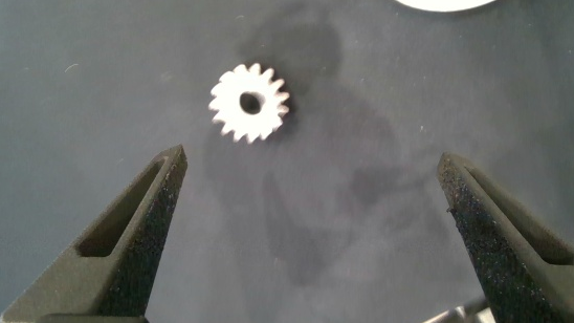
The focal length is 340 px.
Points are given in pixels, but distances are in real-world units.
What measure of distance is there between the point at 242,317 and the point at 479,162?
0.21 m

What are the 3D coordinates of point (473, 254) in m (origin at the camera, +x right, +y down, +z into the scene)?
(0.057, 0.028, 0.103)

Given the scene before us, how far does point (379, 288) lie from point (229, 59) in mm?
206

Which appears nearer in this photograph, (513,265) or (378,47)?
(513,265)

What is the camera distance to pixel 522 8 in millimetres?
204

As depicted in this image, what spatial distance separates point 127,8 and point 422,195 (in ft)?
0.74

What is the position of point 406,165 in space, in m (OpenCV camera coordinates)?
(0.083, 0.003, 0.235)

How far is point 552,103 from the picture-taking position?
0.22m

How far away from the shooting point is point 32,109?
213 millimetres

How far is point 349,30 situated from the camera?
205 mm

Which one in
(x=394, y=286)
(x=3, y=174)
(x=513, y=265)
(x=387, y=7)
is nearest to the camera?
(x=513, y=265)

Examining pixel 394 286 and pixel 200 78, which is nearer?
pixel 200 78

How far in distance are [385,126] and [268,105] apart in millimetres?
83

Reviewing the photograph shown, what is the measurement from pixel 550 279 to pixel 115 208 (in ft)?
0.34

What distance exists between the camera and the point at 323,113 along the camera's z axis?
0.22 m

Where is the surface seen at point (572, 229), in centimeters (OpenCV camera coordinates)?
(21.6, 5.1, 25.6)

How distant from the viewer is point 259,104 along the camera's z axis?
0.20 m

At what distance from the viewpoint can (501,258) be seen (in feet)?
0.28

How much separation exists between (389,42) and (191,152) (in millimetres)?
143

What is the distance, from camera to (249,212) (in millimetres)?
243

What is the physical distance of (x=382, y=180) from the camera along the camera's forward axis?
0.782 feet

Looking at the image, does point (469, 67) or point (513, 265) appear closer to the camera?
point (513, 265)

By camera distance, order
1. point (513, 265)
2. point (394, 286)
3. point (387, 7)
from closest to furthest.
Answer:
point (513, 265), point (387, 7), point (394, 286)
